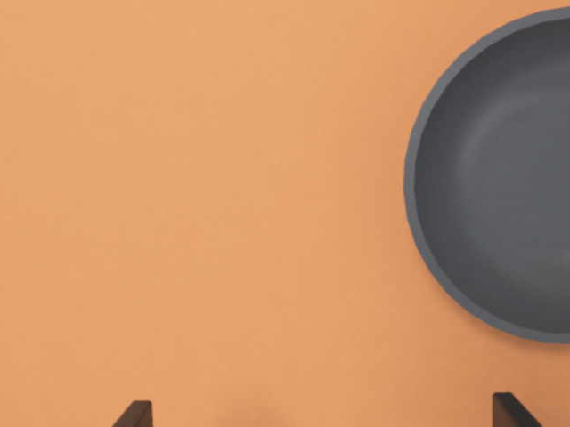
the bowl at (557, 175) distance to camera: 7.7 in
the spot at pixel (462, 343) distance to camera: 8.2 in
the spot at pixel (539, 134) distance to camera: 7.6 in
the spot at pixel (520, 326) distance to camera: 7.1 in
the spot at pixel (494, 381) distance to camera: 8.2 in
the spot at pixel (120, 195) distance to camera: 8.3 in
